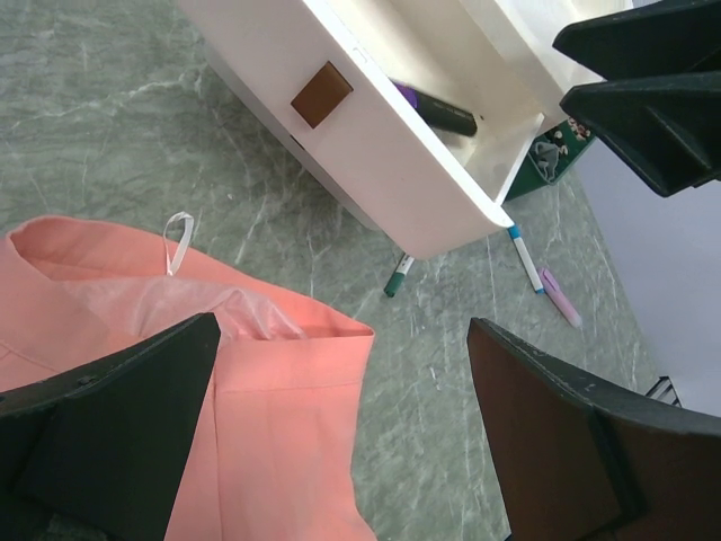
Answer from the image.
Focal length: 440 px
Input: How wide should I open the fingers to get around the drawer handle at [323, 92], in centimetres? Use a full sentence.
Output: The span of the drawer handle at [323, 92] from edge to edge is 2.0 cm.
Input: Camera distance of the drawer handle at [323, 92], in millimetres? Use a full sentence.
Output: The drawer handle at [323, 92] is at a depth of 248 mm.
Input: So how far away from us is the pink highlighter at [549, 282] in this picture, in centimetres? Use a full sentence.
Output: Seen from the camera, the pink highlighter at [549, 282] lies at a depth of 69.0 cm.
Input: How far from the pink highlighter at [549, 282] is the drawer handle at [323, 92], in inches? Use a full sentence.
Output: The direct distance between the drawer handle at [323, 92] and the pink highlighter at [549, 282] works out to 22.0 in.
